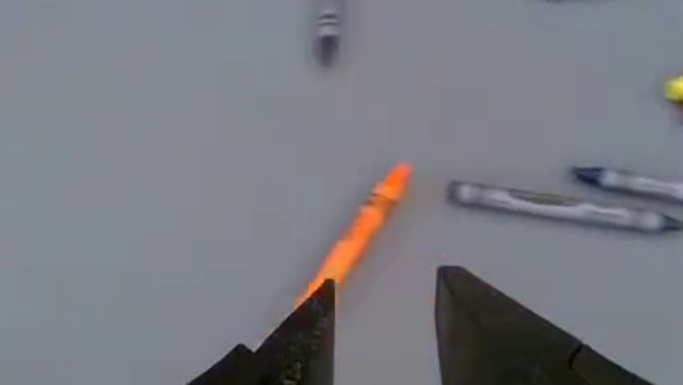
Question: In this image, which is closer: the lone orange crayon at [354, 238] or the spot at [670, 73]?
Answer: The lone orange crayon at [354, 238].

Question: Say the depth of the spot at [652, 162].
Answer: 25.0 cm.

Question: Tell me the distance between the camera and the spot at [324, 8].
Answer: 27.3 cm.

